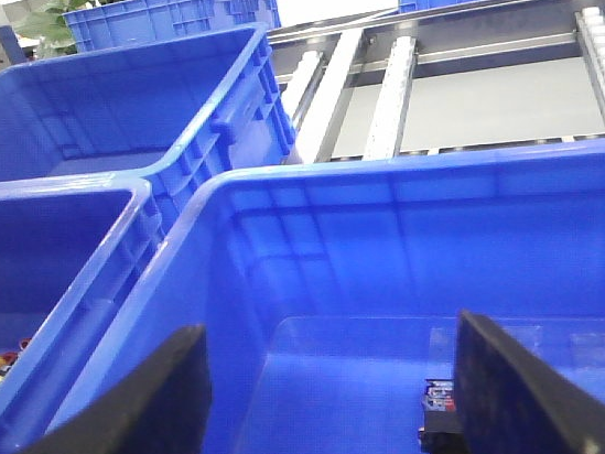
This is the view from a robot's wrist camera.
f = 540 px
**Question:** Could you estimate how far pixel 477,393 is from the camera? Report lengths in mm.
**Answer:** Somewhere near 101 millimetres.

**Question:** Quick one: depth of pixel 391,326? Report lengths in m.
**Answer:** I'd estimate 0.465 metres.

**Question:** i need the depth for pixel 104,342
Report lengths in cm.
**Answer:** Somewhere near 31.9 centimetres.

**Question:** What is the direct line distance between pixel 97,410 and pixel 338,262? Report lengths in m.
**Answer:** It comes to 0.363 metres.

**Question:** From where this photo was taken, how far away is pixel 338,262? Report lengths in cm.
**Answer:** Somewhere near 44.1 centimetres.

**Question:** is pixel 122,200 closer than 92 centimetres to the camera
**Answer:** yep

